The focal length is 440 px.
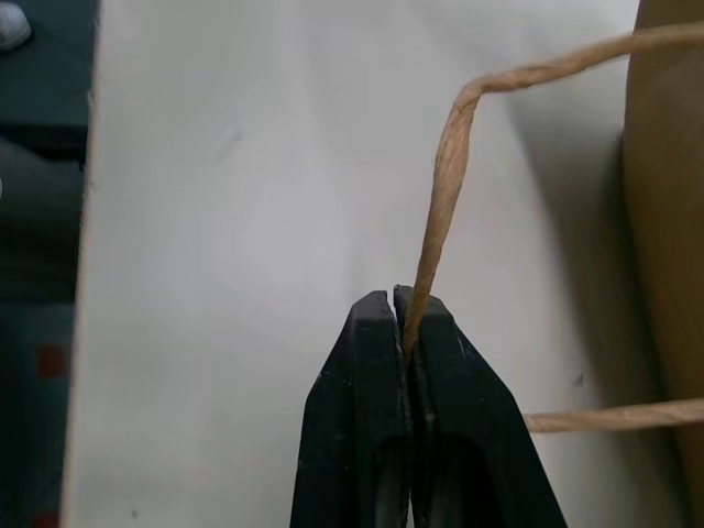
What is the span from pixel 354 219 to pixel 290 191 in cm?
2.3

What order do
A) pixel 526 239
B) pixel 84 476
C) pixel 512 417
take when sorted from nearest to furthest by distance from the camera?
pixel 512 417
pixel 84 476
pixel 526 239

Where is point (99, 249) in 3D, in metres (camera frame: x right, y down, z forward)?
(-0.073, -0.004, 0.128)

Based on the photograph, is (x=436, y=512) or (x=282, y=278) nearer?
(x=436, y=512)

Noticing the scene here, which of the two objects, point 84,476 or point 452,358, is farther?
point 84,476

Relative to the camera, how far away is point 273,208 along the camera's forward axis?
14.2cm

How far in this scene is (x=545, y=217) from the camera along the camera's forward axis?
6.55 inches

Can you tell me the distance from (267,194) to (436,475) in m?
0.105

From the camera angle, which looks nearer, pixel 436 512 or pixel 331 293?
pixel 436 512

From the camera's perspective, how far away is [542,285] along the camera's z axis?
15.5 centimetres

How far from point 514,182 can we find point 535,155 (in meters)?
0.017

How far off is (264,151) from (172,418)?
0.292 ft

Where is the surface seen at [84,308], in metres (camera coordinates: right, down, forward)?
(-0.074, 0.013, 0.122)

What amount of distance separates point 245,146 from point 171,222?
3.7 centimetres

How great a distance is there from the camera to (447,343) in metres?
0.070

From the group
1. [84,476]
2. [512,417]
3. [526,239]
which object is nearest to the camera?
[512,417]

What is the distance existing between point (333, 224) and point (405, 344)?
7.8 centimetres

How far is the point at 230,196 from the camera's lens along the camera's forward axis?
0.140 metres

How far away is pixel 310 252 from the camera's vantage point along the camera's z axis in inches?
5.47

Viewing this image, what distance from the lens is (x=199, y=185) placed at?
0.458 ft

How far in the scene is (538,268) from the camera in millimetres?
157

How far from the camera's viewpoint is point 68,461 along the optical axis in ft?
0.355

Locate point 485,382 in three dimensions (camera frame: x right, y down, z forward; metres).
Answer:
(0.021, 0.018, 0.065)
